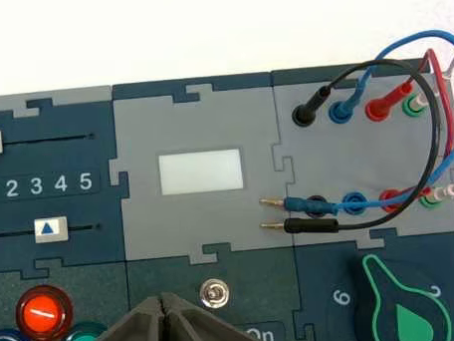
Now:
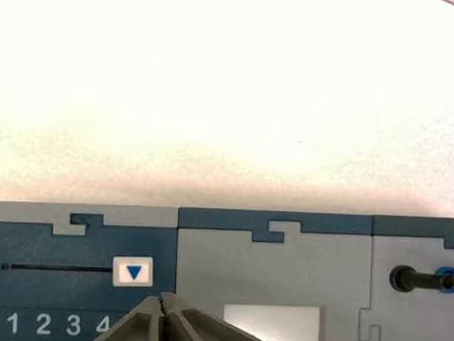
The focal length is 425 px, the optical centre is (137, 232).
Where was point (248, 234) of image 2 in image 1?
[169, 98]
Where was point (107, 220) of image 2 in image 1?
[55, 102]
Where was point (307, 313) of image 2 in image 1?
[228, 155]
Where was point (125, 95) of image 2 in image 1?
[76, 42]
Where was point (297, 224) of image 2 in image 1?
[208, 85]
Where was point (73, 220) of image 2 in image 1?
[28, 105]
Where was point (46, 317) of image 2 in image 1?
[13, 182]
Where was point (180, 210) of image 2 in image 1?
[113, 87]
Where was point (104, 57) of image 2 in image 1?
[55, 15]
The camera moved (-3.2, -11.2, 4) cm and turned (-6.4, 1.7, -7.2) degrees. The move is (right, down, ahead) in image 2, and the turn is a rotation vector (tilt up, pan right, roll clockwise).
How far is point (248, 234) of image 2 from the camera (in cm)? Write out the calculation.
Match in image 1: (169, 98)
Lens distortion: small
With the camera's turn undone = (169, 98) rotated by (6.4, -1.7, 7.2) degrees = (178, 49)
Disparity in y = 49 - 234 = -185 px
Pixels from centre = 49 - 232 = -183 px
Depth = (focal length * move down - pixels from centre * move ahead) / disparity = (425 * (-11.2) - (-183) * 4) / (-185) = (-4760 - (-732)) / (-185) = -4028 / (-185) = 21.8 cm
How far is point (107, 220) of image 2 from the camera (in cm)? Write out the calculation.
Match in image 1: (55, 102)
Lens distortion: small
With the camera's turn undone = (55, 102) rotated by (6.4, -1.7, 7.2) degrees = (59, 36)
Disparity in y = 36 - 220 = -184 px
Pixels from centre = 36 - 232 = -196 px
Depth = (focal length * move down - pixels from centre * move ahead) / disparity = (425 * (-11.2) - (-196) * 4) / (-184) = (-4760 - (-784)) / (-184) = -3976 / (-184) = 21.6 cm
